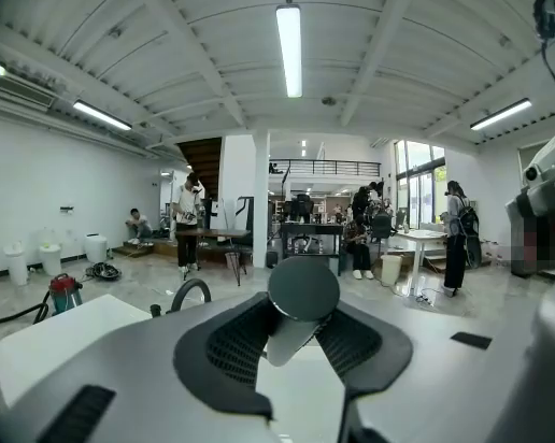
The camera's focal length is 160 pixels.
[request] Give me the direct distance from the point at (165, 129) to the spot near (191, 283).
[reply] 3.91 m
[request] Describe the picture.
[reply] A wide-angle view from above a gripper shows a bright, white-walled workshop with several people standing and sitting around tables and equipment.
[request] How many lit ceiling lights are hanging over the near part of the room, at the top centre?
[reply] There is one long lit light at the top centre.
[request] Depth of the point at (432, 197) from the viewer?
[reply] 4.65 m
